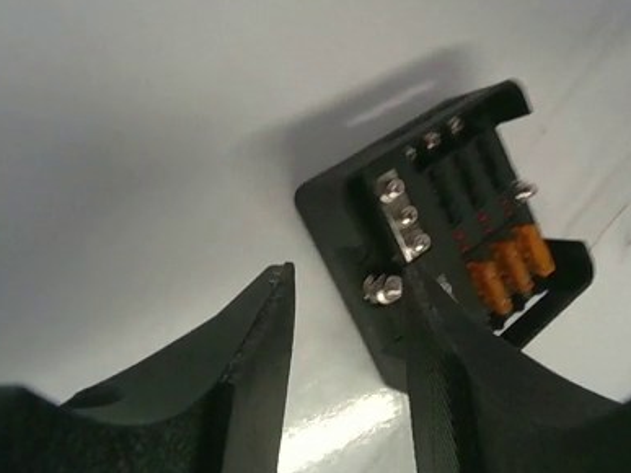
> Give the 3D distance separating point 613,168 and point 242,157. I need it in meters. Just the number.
0.187
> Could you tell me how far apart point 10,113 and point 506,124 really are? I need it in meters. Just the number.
0.184
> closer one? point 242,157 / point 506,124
point 242,157
